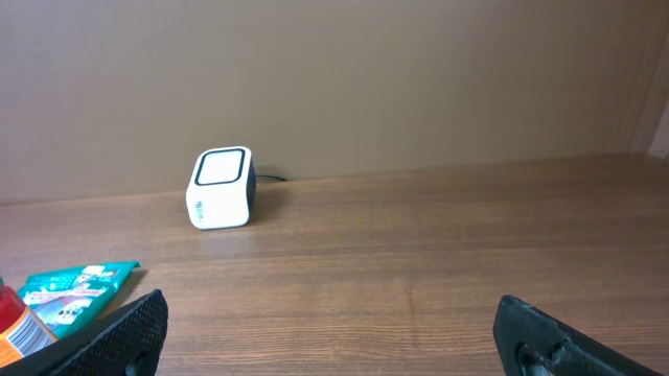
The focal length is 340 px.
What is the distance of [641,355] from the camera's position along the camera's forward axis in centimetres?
26.8

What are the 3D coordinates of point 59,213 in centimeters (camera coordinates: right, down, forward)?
(-49.6, 4.9, 61.2)

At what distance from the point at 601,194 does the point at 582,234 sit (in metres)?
0.127

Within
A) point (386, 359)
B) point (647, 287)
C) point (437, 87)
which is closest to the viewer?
point (386, 359)

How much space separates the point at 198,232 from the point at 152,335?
448mm

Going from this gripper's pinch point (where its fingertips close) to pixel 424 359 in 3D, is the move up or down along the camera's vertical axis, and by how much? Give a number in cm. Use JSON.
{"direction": "down", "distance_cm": 11.0}

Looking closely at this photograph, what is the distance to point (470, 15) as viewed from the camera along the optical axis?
515 mm

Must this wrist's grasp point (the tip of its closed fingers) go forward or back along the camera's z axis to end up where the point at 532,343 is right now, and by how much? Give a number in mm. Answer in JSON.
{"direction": "back", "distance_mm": 17}

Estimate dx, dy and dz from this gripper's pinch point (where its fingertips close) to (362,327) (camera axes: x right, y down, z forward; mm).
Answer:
(29, 98, 224)

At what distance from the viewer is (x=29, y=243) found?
0.524 meters

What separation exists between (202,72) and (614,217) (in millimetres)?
639

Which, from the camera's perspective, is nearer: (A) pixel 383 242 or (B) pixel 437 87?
(A) pixel 383 242

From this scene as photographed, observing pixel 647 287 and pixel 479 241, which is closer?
pixel 647 287

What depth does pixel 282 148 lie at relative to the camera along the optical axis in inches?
24.32

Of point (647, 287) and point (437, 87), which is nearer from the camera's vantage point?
point (647, 287)

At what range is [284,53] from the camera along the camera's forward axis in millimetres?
545

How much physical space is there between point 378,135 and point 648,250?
389 mm

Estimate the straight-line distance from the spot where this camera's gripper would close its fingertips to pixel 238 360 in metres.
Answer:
0.250

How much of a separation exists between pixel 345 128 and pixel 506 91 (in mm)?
277

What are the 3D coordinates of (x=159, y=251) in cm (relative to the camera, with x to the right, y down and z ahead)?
(-23.9, 9.0, 47.0)

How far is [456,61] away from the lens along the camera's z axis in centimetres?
54.5

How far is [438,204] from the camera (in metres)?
0.512

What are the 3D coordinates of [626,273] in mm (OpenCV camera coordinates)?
(307, 90, 349)

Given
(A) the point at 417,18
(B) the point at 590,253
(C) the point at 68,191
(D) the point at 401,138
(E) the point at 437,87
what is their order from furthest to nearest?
(C) the point at 68,191
(D) the point at 401,138
(E) the point at 437,87
(A) the point at 417,18
(B) the point at 590,253

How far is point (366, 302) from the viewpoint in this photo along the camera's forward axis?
34.7 centimetres

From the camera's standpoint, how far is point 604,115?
580mm

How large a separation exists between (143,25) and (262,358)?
523 millimetres
